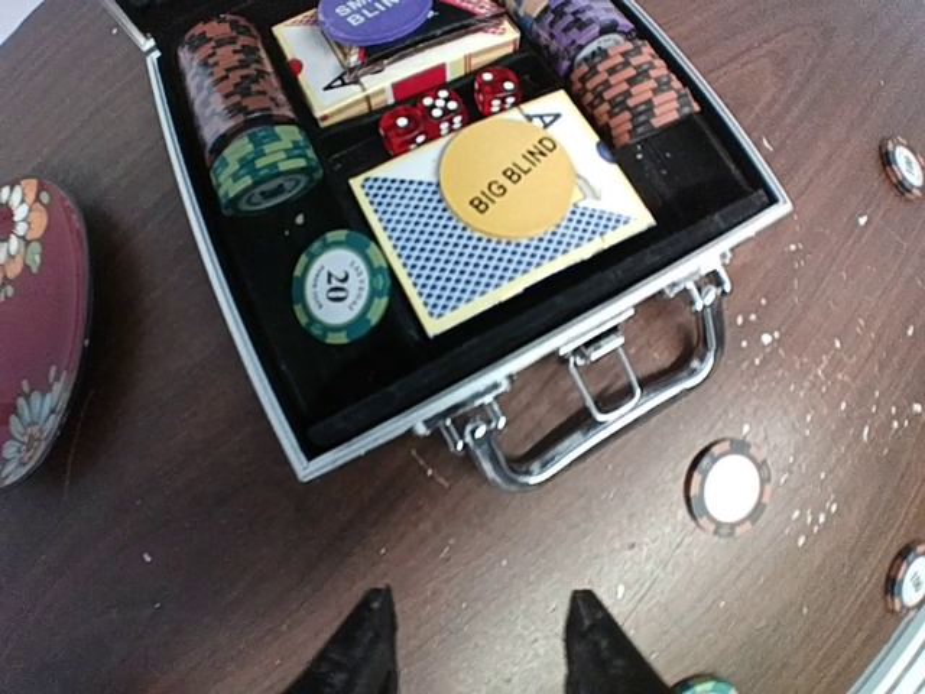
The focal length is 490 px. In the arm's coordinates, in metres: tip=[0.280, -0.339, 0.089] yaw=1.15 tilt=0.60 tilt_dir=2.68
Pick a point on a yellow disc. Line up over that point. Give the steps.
Yellow disc: at (506, 169)
Spot straight below the gripper: (474, 544)
Offset right in the picture ≈ 0.010 m
Offset up in the picture ≈ 0.128 m
Picture right, in the arm's axes = (cos(yaw), sin(yaw)) = (cos(1.15), sin(1.15)) = (0.408, 0.913)
Picture up, in the arm's axes = (-sin(yaw), cos(yaw)) = (-0.913, 0.408)
Move = offset right · picture right + offset up · picture up = 0.010 · (0.408, 0.913) + 0.128 · (-0.913, 0.408) = (-0.113, 0.061) m
Goal = tip + move = (0.280, -0.339) + (-0.113, 0.061) = (0.167, -0.278) m
Length of the move = √((-0.113)² + 0.061²) = 0.128 m
Lined up before the move (within 0.02 m)? 0.128 ≥ 0.02, so no
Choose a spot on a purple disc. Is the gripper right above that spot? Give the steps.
Purple disc: at (351, 22)
Spot straight below the gripper: (474, 544)
Offset right in the picture ≈ -0.050 m
Offset up in the picture ≈ 0.192 m
Picture right, in the arm's axes = (cos(yaw), sin(yaw)) = (cos(1.15), sin(1.15)) = (0.408, 0.913)
Picture up, in the arm's axes = (-sin(yaw), cos(yaw)) = (-0.913, 0.408)
Move = offset right · picture right + offset up · picture up = -0.050 · (0.408, 0.913) + 0.192 · (-0.913, 0.408) = (-0.196, 0.033) m
Goal = tip + move = (0.280, -0.339) + (-0.196, 0.033) = (0.084, -0.306) m
Length of the move = √((-0.196)² + 0.033²) = 0.199 m
Lined up (within 0.02 m)? 0.199 ≥ 0.02, so no
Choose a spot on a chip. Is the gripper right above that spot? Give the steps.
Chip: at (730, 476)
Spot straight below the gripper: (474, 544)
Offset right in the picture ≈ 0.103 m
Offset up in the picture ≈ 0.023 m
Picture right, in the arm's axes = (cos(yaw), sin(yaw)) = (cos(1.15), sin(1.15)) = (0.408, 0.913)
Picture up, in the arm's axes = (-sin(yaw), cos(yaw)) = (-0.913, 0.408)
Move = offset right · picture right + offset up · picture up = 0.103 · (0.408, 0.913) + 0.023 · (-0.913, 0.408) = (0.021, 0.103) m
Goal = tip + move = (0.280, -0.339) + (0.021, 0.103) = (0.301, -0.236) m
Length of the move = √(0.021² + 0.103²) = 0.105 m
Lined up (within 0.02 m)? 0.105 ≥ 0.02, so no
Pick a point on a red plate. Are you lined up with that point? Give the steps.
Red plate: at (55, 357)
Spot straight below the gripper: (474, 544)
Offset right in the picture ≈ -0.191 m
Offset up in the picture ≈ 0.066 m
Picture right, in the arm's axes = (cos(yaw), sin(yaw)) = (cos(1.15), sin(1.15)) = (0.408, 0.913)
Picture up, in the arm's axes = (-sin(yaw), cos(yaw)) = (-0.913, 0.408)
Move = offset right · picture right + offset up · picture up = -0.191 · (0.408, 0.913) + 0.066 · (-0.913, 0.408) = (-0.138, -0.147) m
Goal = tip + move = (0.280, -0.339) + (-0.138, -0.147) = (0.142, -0.486) m
Length of the move = √((-0.138)² + (-0.147)²) = 0.202 m
Lined up (within 0.02 m)? 0.202 ≥ 0.02, so no
